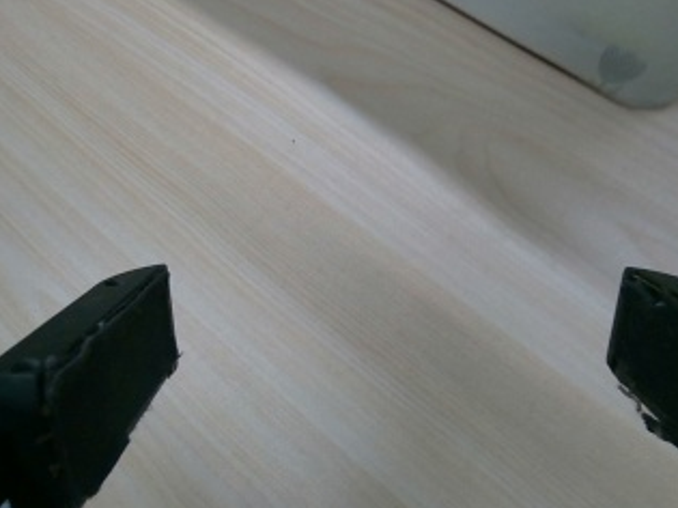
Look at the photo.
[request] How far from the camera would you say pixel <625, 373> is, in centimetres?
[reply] The camera is 8.5 centimetres from pixel <625, 373>.
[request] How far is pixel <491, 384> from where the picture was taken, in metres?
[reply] 0.196 metres or so.
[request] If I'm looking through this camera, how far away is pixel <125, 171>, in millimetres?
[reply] Pixel <125, 171> sits about 248 millimetres away.
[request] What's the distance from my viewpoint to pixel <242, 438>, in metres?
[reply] It's about 0.206 metres away.
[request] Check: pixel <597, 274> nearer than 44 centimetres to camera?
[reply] Yes.
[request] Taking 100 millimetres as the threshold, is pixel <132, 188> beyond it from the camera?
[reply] Yes.
